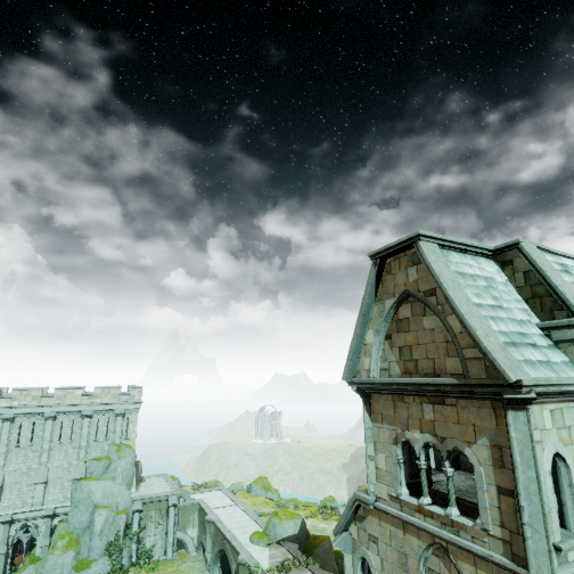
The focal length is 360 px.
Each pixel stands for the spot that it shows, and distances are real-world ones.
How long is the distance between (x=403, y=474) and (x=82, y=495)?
3490 centimetres

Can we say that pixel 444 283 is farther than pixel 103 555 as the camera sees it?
No

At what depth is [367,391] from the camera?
44.5ft

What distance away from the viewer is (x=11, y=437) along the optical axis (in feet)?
112

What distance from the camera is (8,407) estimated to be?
34.3m

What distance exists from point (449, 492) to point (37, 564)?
39450 millimetres

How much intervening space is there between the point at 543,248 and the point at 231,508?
3845cm

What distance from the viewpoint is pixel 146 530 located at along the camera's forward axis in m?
37.0

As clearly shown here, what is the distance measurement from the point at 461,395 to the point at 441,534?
155 inches

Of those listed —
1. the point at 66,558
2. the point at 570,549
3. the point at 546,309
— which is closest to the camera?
the point at 570,549

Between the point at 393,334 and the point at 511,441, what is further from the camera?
the point at 393,334

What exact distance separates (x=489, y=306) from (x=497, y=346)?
1941mm

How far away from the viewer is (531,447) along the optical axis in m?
8.58

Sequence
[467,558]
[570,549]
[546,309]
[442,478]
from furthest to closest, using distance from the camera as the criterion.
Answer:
[442,478] > [546,309] > [467,558] > [570,549]

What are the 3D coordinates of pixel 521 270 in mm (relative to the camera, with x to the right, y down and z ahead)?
(7639, -521, 11924)

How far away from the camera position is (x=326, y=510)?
50.1 m

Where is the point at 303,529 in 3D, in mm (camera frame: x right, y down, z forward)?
(1446, 20911, 31466)

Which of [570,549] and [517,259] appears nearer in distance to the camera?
[570,549]

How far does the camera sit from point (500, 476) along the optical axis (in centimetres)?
906

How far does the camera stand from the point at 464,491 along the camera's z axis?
44.0 ft

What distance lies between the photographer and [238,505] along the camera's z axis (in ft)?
127

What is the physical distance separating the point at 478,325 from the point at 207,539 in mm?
36622

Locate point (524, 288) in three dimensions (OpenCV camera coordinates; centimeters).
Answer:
(768, 7, 1182)
